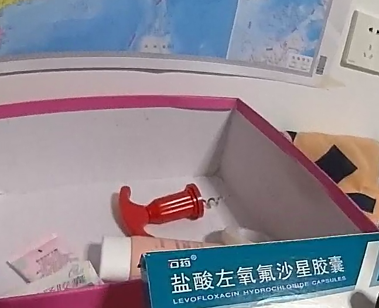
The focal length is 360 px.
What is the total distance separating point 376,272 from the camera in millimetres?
133

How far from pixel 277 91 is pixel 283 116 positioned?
41 millimetres

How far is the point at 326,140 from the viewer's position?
50.3 centimetres

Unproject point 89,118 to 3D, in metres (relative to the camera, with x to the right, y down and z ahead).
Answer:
(-0.100, -0.039, 0.355)

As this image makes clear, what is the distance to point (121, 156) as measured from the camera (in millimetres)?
389

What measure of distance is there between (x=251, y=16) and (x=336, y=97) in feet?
0.61

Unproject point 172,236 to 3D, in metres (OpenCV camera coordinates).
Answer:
(-0.016, 0.077, 0.335)

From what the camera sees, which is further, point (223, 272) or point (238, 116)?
point (238, 116)

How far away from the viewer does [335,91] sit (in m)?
0.50

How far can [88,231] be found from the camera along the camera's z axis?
1.070 ft

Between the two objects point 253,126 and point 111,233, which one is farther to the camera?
point 253,126

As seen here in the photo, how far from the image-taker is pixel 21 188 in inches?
14.14

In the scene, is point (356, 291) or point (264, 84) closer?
point (356, 291)

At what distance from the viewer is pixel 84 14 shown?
0.35 metres

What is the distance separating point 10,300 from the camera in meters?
0.13

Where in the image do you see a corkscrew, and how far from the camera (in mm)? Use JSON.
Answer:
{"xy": [164, 206], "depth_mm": 346}

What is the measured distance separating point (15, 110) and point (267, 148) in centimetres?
24.8

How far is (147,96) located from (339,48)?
0.28 m
